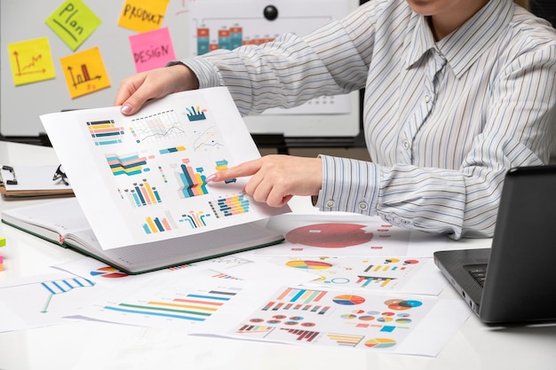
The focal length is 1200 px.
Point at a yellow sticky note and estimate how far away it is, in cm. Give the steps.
Position in the image: (84, 72)
Edges: (84, 51), (84, 94)
Span in pixels = 94 - 51 = 43 px
Actual span ≈ 8.6 cm
Depth = focal length * actual span / span in pixels = 1200 * 8.6 / 43 = 240.0 cm
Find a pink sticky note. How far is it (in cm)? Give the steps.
Position in the image: (152, 49)
Edges: (133, 60), (170, 38)
Span in pixels = sqrt((170 - 133)^2 + (60 - 38)^2) = 43 px
Actual span ≈ 8.5 cm
Depth = focal length * actual span / span in pixels = 1200 * 8.5 / 43 = 237.2 cm
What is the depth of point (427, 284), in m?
1.236
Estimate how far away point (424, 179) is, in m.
1.377
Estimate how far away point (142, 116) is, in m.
1.414
